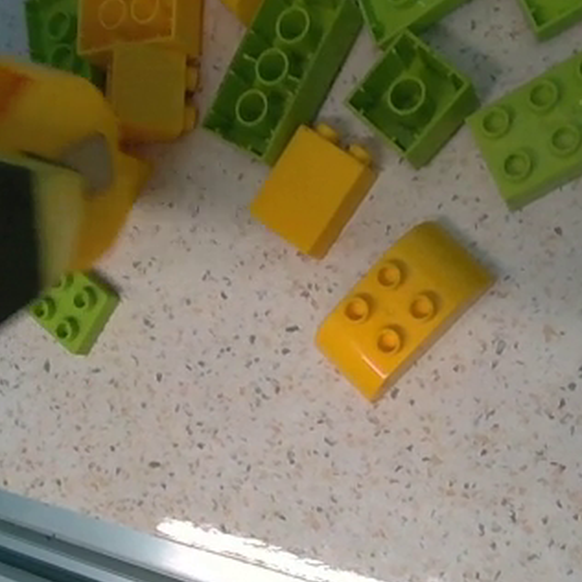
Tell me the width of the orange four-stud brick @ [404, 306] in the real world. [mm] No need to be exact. about 33 mm
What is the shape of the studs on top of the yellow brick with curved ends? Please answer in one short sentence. The studs are round.
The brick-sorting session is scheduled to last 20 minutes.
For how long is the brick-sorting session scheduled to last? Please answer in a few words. 20 minutes
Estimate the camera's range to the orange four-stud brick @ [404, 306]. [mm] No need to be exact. about 248 mm
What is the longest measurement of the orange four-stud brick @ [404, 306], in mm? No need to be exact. about 61 mm
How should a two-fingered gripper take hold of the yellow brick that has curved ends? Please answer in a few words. By its flat, parallel sides.
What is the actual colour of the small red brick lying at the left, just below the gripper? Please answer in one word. Green
